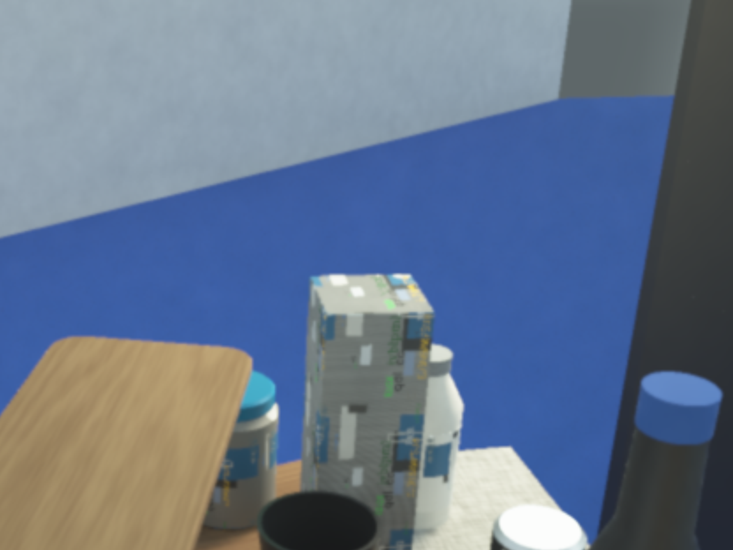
Question: Need the farther of the spot at (x=406, y=314) and the spot at (x=702, y=356) from the camera.
Answer: The spot at (x=702, y=356)

Question: Need the farther of the spot at (x=115, y=355) and the spot at (x=310, y=316) from the camera.
Answer: The spot at (x=310, y=316)

Question: Need the farther of the spot at (x=360, y=434) and the spot at (x=157, y=425) from the camera.
Answer: The spot at (x=360, y=434)

Question: Check whether the distance from the camera to the spot at (x=36, y=339) is below 200 inches. Reply YES or NO.
Answer: YES

Question: How distant is the spot at (x=36, y=339) from the spot at (x=115, y=355) in inches?
Answer: 87.7 inches

Question: How far apart, point to point, are the spot at (x=310, y=316) and the spot at (x=702, y=356) in inches?
Answer: 42.2 inches

